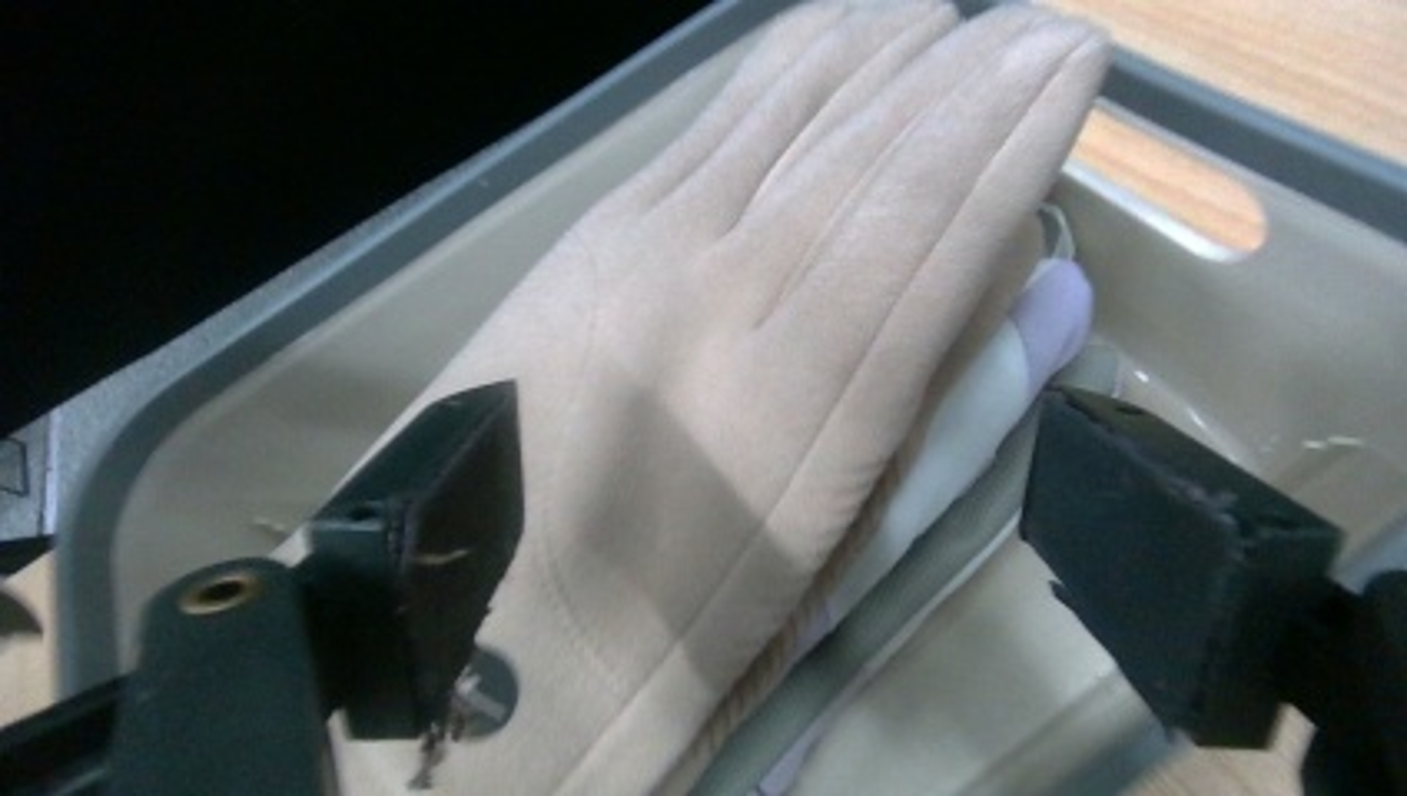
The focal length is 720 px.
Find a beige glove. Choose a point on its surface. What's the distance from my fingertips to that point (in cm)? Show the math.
Where the fingertips would meet: pixel (759, 439), depth ≈ 11.2 cm
Beige glove: pixel (721, 339), depth ≈ 13.0 cm
Ahead = object depth - fingertip depth = 13.0 - 11.2 = 1.8 cm
Right of the fingertips ≈ -0.5 cm
Down from the fingertips ≈ -1.7 cm
Distance = sqrt(ahead^2 + right^2 + down^2) = sqrt(1.8^2 + (-0.5)^2 + (-1.7)^2) = 2.5 cm
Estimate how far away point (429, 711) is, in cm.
7.1
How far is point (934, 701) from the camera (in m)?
0.179
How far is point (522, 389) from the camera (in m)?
0.133
